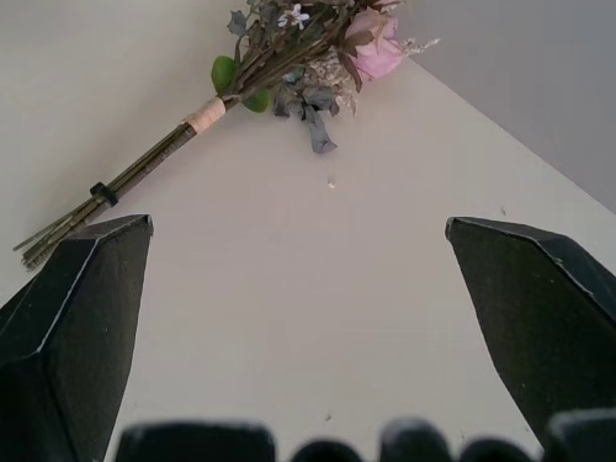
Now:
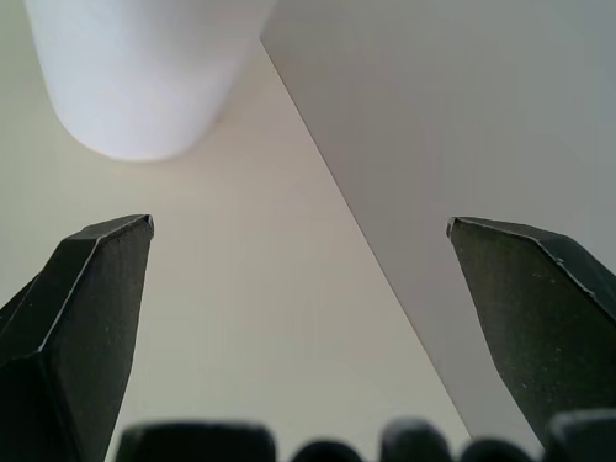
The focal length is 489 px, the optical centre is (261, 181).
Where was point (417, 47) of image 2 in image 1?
out of view
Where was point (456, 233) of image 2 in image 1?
on the gripper
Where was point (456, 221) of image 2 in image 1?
on the gripper
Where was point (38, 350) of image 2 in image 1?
on the gripper
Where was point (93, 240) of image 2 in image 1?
on the gripper
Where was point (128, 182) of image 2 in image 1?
out of view
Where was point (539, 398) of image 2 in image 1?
on the gripper
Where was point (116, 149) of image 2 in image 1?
out of view
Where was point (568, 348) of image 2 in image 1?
on the gripper
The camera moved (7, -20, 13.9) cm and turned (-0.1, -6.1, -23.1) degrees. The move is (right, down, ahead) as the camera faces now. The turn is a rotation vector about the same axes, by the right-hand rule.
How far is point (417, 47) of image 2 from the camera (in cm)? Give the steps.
Same point in image 1: out of view, so can't triangulate
Estimated depth ≈ 33.2 cm
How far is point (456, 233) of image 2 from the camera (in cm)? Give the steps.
Same point in image 1: it moves with the camera, so can't triangulate
Estimated depth ≈ 10.3 cm
